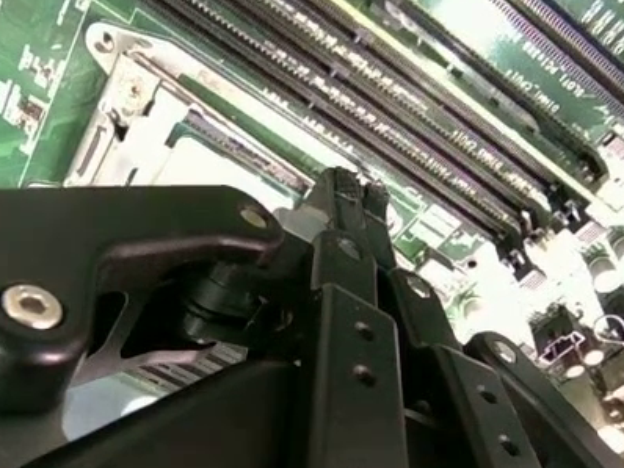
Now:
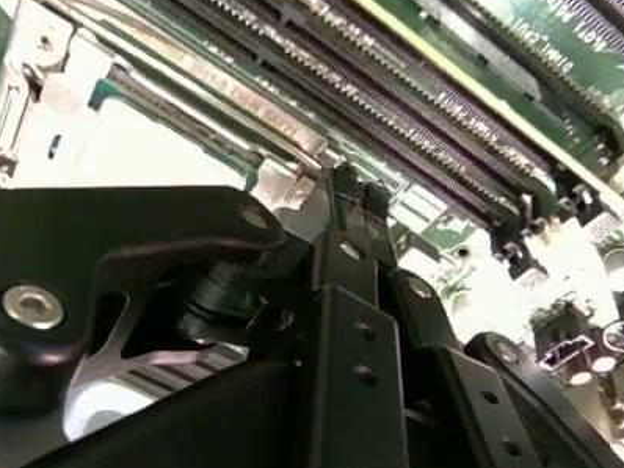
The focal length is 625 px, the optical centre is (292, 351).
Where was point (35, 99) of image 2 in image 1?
[119, 138]
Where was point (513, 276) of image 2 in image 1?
[518, 278]
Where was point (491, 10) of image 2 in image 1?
[494, 65]
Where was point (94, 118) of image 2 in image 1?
[169, 154]
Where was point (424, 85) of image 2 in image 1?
[442, 123]
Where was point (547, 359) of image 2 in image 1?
[546, 354]
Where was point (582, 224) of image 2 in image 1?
[573, 232]
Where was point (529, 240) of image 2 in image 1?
[529, 248]
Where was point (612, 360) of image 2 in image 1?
[600, 354]
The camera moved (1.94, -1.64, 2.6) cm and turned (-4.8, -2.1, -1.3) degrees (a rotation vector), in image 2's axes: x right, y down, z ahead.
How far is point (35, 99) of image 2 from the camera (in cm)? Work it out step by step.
Same point in image 1: (119, 138)
Lens distortion: small
Without the rotation = (119, 138) rotated by (4.8, 2.1, 1.3) degrees = (144, 76)
Parallax in x = 144 - 35 = 109 px
Pixels from centre = 144 - 292 = -148 px
Depth = (focal length × move right - pixels from centre × move ahead) / parallax = (625 × 1.94 - (-148) × 2.6) / 109 = (1212.5 - (-384.8)) / 109 = 1597.3 / 109 = 14.7 cm
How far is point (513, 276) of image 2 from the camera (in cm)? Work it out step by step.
Same point in image 1: (518, 278)
Lens distortion: small
Without the rotation = (518, 278) rotated by (4.8, 2.1, 1.3) degrees = (550, 228)
Parallax in y = 228 - 276 = -48 px
Pixels from centre = 228 - 351 = -123 px
Depth = (focal length × move down - pixels from centre × move ahead) / parallax = (625 × (-1.64) - (-123) × 2.6) / (-48) = (-1025 - (-319.8)) / (-48) = -705.2 / (-48) = 14.7 cm
